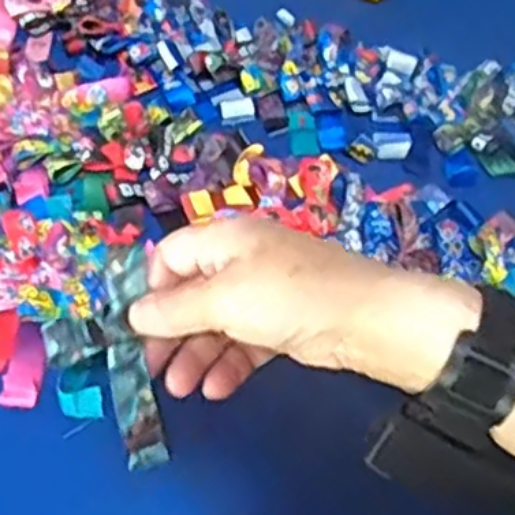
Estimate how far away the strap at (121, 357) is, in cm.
43.0
